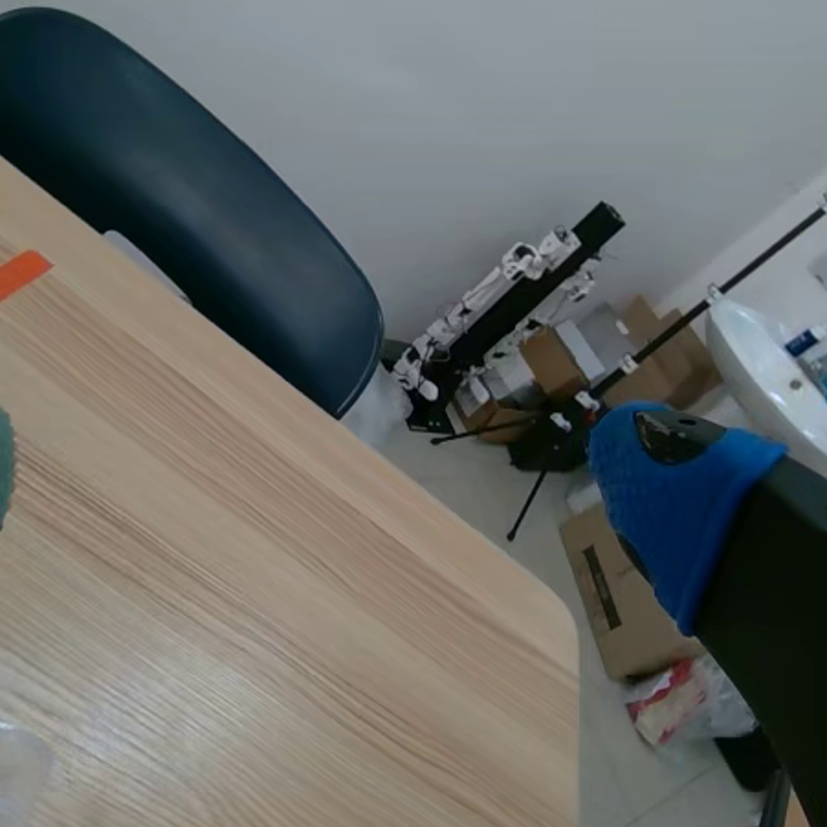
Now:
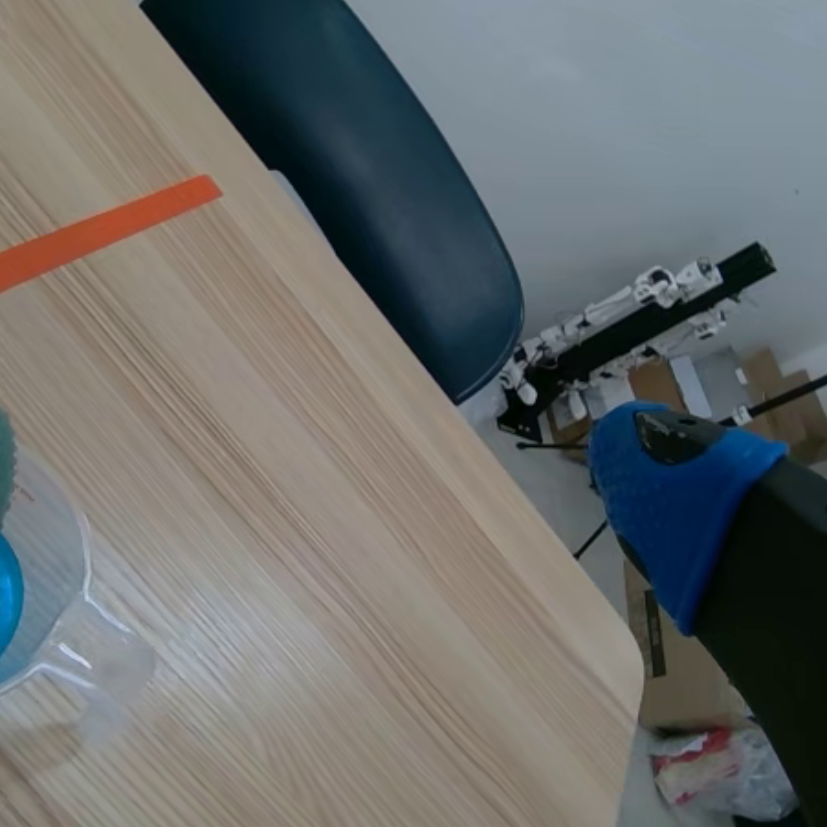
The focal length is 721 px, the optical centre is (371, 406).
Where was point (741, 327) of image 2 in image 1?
[609, 282]
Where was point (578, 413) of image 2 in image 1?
[482, 397]
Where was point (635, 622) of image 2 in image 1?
[582, 584]
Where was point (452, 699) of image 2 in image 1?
[390, 705]
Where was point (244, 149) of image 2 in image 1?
[68, 216]
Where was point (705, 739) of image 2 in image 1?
[670, 675]
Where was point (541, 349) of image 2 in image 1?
[432, 344]
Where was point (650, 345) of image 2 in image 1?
[531, 318]
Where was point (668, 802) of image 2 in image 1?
[651, 743]
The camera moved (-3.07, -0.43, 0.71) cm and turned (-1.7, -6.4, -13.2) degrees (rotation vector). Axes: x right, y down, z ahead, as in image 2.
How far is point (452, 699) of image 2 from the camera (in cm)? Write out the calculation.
Match in image 1: (390, 705)
Lens distortion: small
With the camera's turn undone = (390, 705) rotated by (1.7, 6.4, 13.2) degrees = (404, 687)
Shift in x = 404 - 452 = -48 px
Pixels from centre = 404 - 371 = 33 px
Depth = (focal length * move right - pixels from centre * move ahead) / shift = (721 * (-3.07) - 33 * 0.71) / (-48) = (-2213.47 - 23.43) / (-48) = -2236.9 / (-48) = 46.6 cm
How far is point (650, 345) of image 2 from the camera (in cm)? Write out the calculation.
Match in image 1: (531, 318)
Lens distortion: small
With the camera's turn undone = (531, 318) rotated by (1.7, 6.4, 13.2) degrees = (637, 343)
Shift in x = 637 - 650 = -13 px
Pixels from centre = 637 - 371 = 266 px
Depth = (focal length * move right - pixels from centre * move ahead) / shift = (721 * (-3.07) - 266 * 0.71) / (-13) = (-2213.47 - 188.86) / (-13) = -2402.33 / (-13) = 184.8 cm
